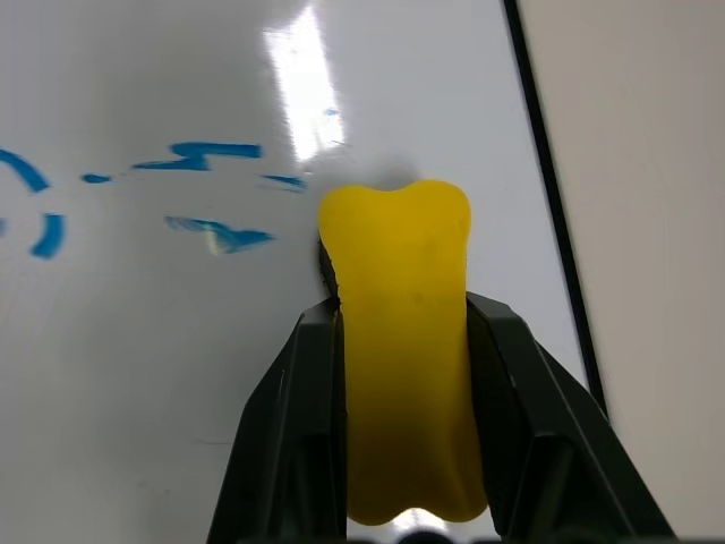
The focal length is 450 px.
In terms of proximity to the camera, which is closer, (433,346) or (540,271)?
(433,346)

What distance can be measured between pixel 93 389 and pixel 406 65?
100mm

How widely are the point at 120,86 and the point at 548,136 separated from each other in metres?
0.10

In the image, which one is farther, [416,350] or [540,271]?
[540,271]

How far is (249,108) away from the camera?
0.321 ft

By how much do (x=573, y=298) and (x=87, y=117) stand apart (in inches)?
4.67

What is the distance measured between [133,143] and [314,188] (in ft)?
0.13

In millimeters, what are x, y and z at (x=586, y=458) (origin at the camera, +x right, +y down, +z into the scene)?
(31, 25, 60)

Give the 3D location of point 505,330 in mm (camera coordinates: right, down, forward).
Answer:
(26, 10, 78)

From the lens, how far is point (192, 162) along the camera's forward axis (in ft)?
0.31

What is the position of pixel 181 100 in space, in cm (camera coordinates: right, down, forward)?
(-3.7, -3.7, 9.4)

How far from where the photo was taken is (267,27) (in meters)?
0.10

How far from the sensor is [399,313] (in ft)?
0.27

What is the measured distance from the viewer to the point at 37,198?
0.09 metres

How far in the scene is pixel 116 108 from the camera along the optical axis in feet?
0.30

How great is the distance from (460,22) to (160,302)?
0.309 ft

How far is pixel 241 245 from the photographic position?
9.8cm

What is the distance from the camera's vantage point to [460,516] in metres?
0.08

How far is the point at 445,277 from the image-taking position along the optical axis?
0.09 meters

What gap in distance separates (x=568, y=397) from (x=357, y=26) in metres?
0.09
